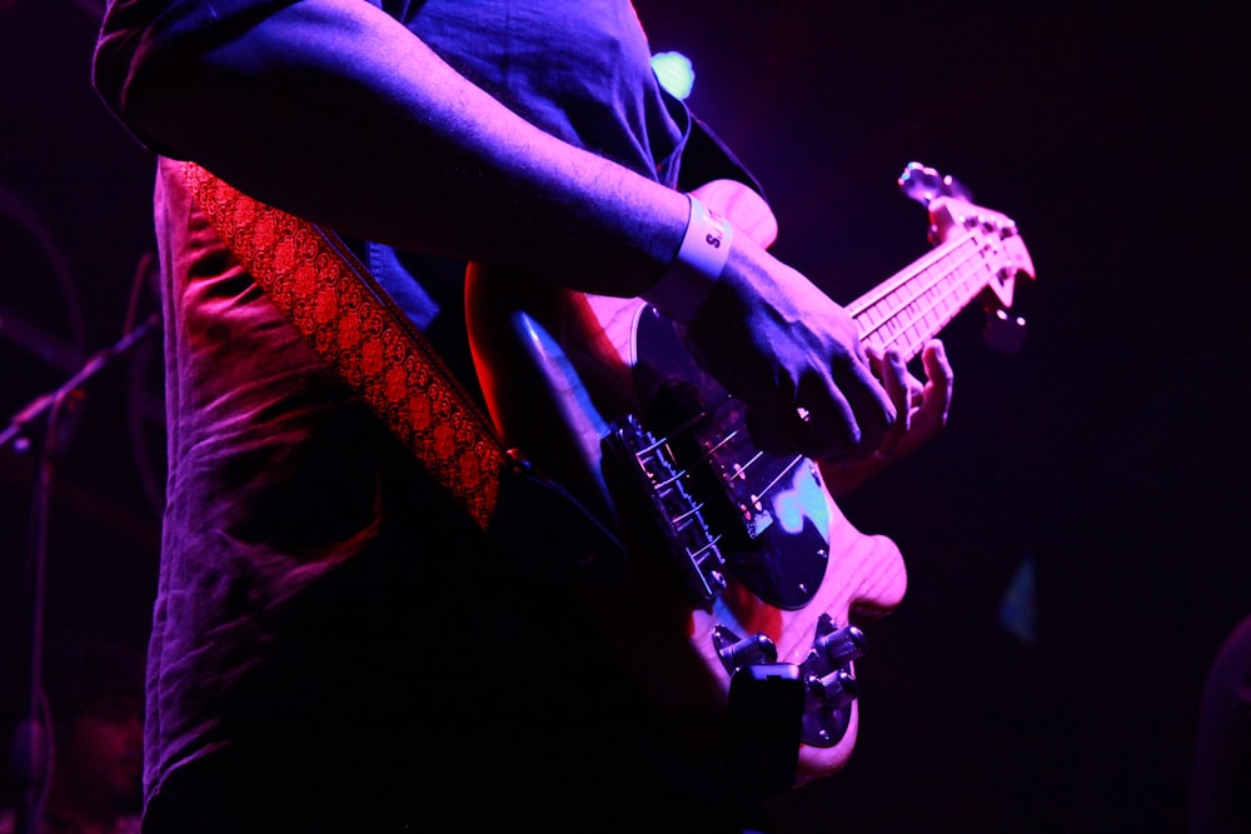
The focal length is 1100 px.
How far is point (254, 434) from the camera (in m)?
0.653
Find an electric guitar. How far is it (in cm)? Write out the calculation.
Location: (707, 474)
Endpoints: (697, 739), (747, 189)
Span in the image = √((747 - 697)² + (739 - 189)²) = 552 px
Real span ≈ 36.6 cm
Depth = focal length × real span / span in the image = 1100 × 36.6 / 552 = 72.9 cm
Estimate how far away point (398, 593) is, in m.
0.629
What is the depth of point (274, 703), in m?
0.603
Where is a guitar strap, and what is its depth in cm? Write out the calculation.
Location: (397, 373)
Endpoints: (190, 163), (588, 564)
Span in the image = √((588 - 190)² + (564 - 163)²) = 565 px
Real span ≈ 33.9 cm
Depth = focal length × real span / span in the image = 1100 × 33.9 / 565 = 66.0 cm
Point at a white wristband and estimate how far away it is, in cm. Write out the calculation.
Location: (693, 265)
Endpoints: (669, 316), (717, 214)
Span in the image = √((717 - 669)² + (316 - 214)²) = 113 px
Real span ≈ 6.9 cm
Depth = focal length × real span / span in the image = 1100 × 6.9 / 113 = 67.2 cm
